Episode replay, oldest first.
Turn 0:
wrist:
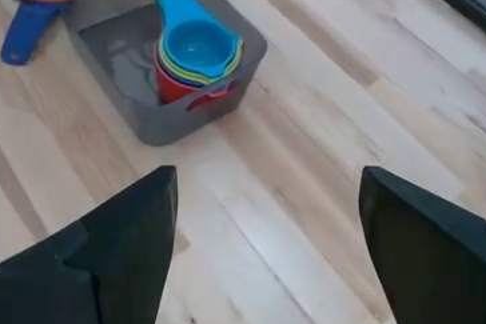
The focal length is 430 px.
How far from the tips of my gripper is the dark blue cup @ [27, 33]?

around 16.8 inches

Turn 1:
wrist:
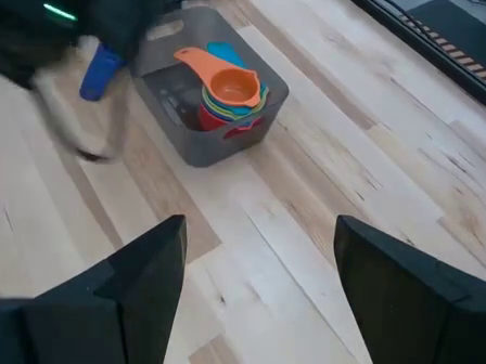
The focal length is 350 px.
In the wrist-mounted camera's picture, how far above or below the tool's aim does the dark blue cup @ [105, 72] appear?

0.4 inches up

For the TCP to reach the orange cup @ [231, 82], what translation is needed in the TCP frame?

0.4 inches left, 0.0 inches up and 13.9 inches forward

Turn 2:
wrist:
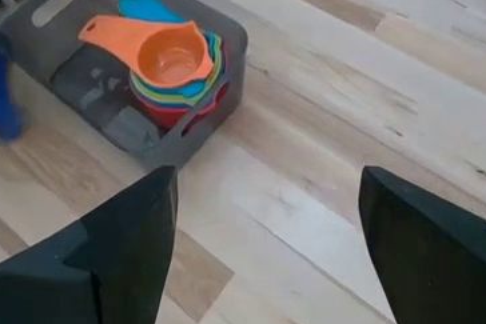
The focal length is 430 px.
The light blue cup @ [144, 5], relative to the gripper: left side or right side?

left

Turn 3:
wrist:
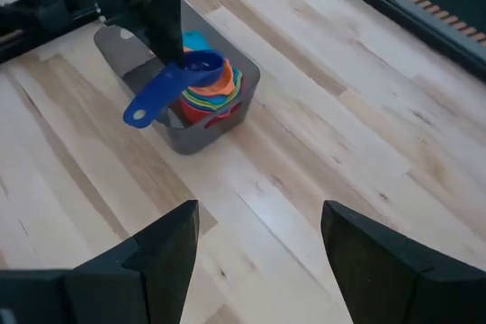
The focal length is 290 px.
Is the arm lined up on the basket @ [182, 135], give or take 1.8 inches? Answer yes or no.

no

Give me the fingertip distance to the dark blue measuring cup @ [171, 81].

around 8.1 inches

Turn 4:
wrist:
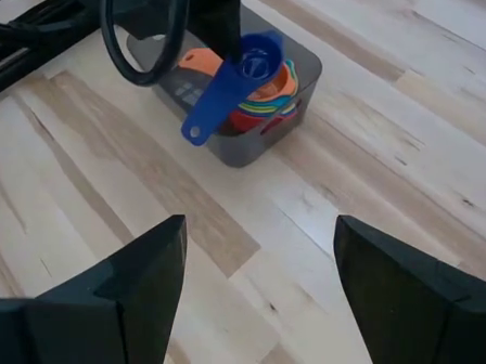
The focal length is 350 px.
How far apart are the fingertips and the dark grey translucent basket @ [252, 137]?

around 10.4 inches

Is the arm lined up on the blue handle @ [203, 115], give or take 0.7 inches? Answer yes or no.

no

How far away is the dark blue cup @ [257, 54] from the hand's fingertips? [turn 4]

around 10.6 inches

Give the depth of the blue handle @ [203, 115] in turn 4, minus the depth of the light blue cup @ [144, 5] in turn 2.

-2.0 inches

